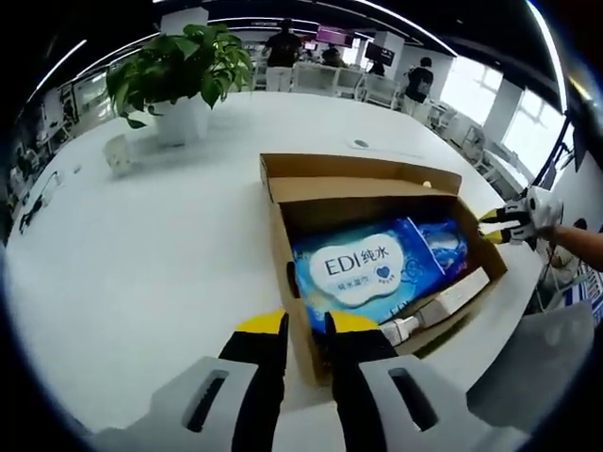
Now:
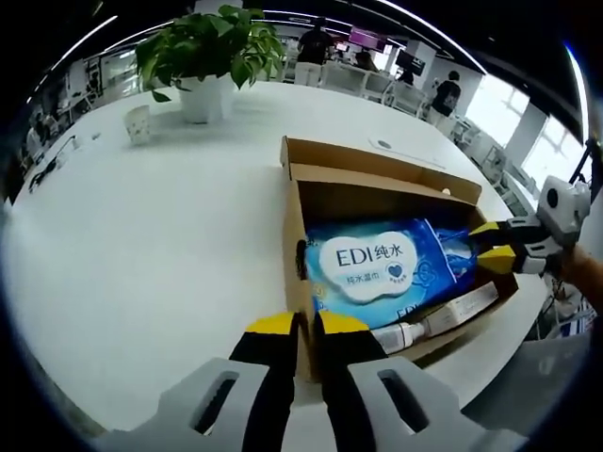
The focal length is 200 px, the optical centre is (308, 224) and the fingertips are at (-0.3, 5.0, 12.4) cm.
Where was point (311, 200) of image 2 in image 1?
[294, 215]
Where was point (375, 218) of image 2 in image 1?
[359, 224]
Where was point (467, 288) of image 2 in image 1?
[456, 278]
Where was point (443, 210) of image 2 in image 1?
[425, 205]
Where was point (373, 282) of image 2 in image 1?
[363, 286]
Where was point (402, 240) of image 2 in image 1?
[387, 241]
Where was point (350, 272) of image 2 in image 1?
[341, 279]
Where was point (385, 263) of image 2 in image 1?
[373, 266]
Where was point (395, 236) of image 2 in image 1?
[380, 239]
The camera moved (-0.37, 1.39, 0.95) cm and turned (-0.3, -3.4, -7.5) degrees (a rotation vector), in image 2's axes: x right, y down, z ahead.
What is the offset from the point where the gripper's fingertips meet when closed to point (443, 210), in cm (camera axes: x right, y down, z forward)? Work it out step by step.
Same point in image 1: (425, 205)
Lens distortion: too large to triangulate
Estimated depth ≈ 22.5 cm
Right of the camera ≈ 18.3 cm
Down from the camera ≈ -1.9 cm
Offset = (right, down, depth) - fingertips = (18.3, -1.9, 22.5) - (-0.3, 5.0, 12.4) = (18.6, -6.9, 10.1) cm
Between the fingers? no
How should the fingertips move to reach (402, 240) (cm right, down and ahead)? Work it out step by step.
Same point in image 1: (387, 241)
Lens distortion: small
With the camera's turn undone = (387, 241) rotated by (0.3, 3.4, 7.5) degrees = (398, 252)
Shift in y = 252 - 240 = 12 px
Pixels from centre = 252 - 224 = 28 px
Depth = (focal length * move down - pixels from centre * move ahead) / shift = (200 * 1.39 - 28 * 0.95) / 12 = (278 - 26.6) / 12 = 251.4 / 12 = 20.9 cm
Right of the camera ≈ 10.8 cm
Down from the camera ≈ 1.9 cm
Offset = (right, down, depth) - fingertips = (10.8, 1.9, 20.9) - (-0.3, 5.0, 12.4) = (11.1, -3.1, 8.5) cm
Between the fingers? no
